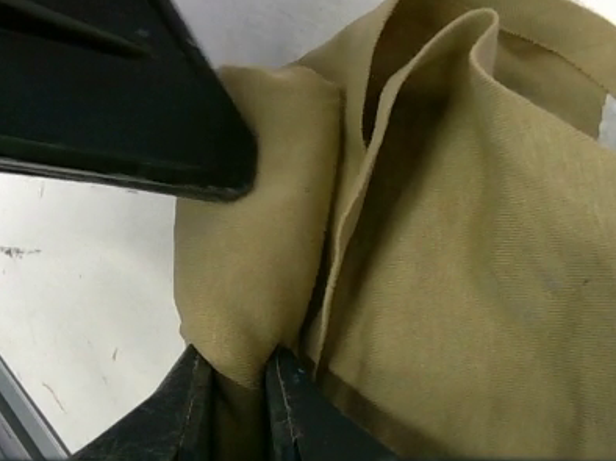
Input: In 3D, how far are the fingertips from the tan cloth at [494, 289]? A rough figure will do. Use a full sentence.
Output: The separation between the fingertips and the tan cloth measures 62 mm.
